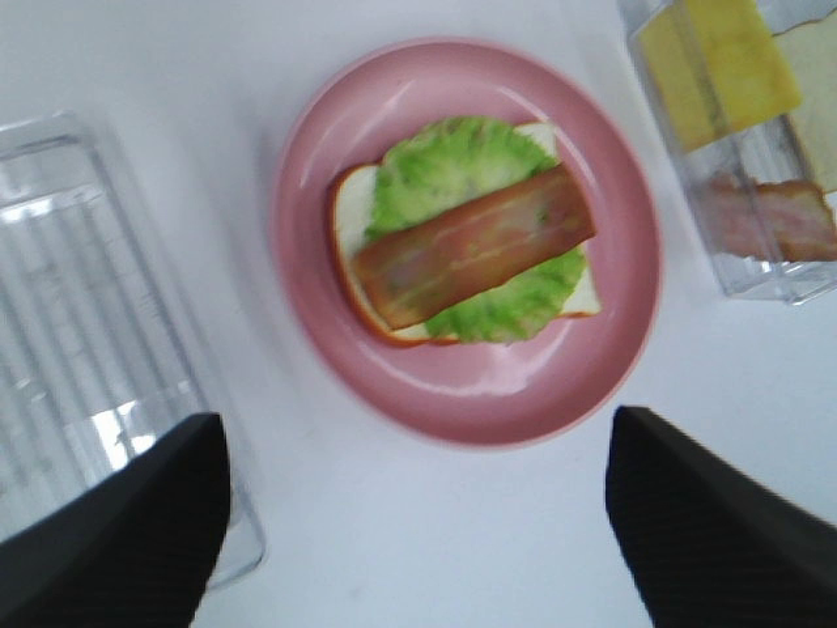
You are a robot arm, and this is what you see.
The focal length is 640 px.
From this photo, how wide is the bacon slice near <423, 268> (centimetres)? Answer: roughly 4.2 centimetres
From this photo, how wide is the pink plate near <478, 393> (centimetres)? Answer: roughly 20.7 centimetres
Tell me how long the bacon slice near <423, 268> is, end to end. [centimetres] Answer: roughly 12.0 centimetres
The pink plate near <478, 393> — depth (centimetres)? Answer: roughly 33.4 centimetres
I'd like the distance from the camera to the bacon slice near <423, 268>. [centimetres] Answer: roughly 30.0 centimetres
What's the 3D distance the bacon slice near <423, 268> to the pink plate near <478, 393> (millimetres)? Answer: roughly 77 millimetres
